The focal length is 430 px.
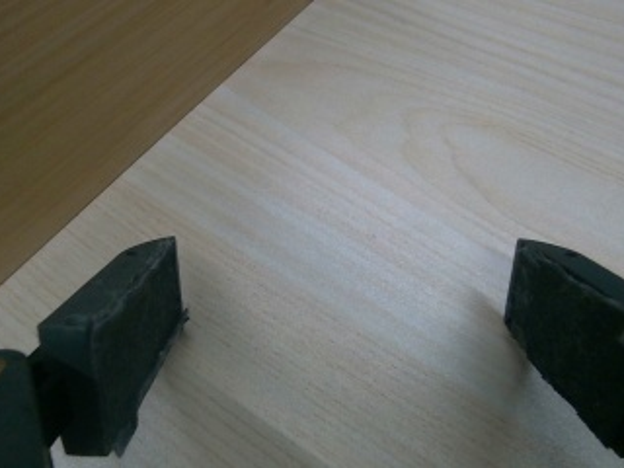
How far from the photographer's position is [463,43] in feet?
0.50

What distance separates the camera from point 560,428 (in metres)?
0.09

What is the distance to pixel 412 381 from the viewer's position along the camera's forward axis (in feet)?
0.32

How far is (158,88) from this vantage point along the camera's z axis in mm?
119

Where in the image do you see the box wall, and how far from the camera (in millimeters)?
(22,117), 89 millimeters

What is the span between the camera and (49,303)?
0.341ft

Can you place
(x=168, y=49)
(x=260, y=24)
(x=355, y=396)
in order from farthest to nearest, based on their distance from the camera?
(x=260, y=24) → (x=168, y=49) → (x=355, y=396)

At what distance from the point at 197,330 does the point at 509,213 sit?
0.292 ft

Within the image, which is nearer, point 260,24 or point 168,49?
point 168,49

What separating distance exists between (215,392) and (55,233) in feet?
0.20

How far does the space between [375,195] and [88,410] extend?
0.284 ft

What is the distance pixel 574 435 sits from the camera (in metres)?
0.09

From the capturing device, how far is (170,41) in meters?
0.11

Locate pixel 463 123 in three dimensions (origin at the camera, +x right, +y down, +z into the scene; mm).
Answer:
(48, -35, 135)

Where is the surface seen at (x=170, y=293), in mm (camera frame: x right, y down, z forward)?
(-28, 12, 84)

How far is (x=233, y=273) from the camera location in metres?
0.11

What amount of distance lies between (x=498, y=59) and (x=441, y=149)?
49 mm

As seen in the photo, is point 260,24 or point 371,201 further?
point 260,24
